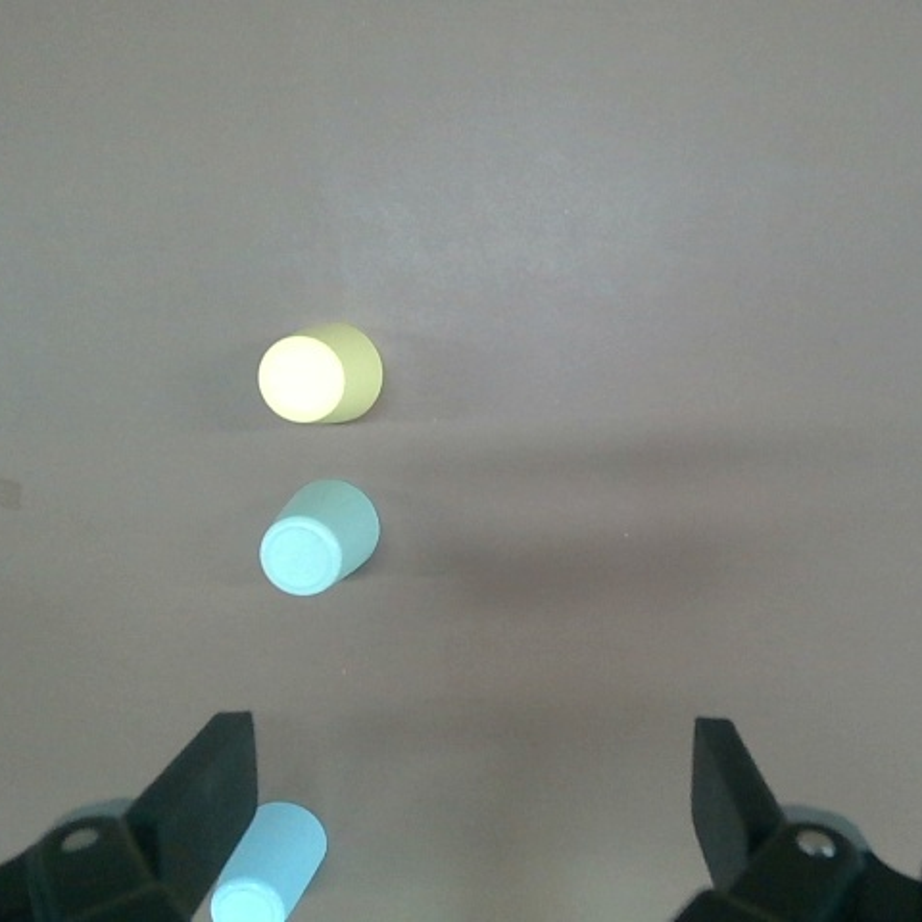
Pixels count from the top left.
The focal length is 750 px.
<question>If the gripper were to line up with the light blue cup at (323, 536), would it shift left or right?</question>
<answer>Left</answer>
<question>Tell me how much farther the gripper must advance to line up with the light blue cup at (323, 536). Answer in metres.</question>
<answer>0.334 metres</answer>
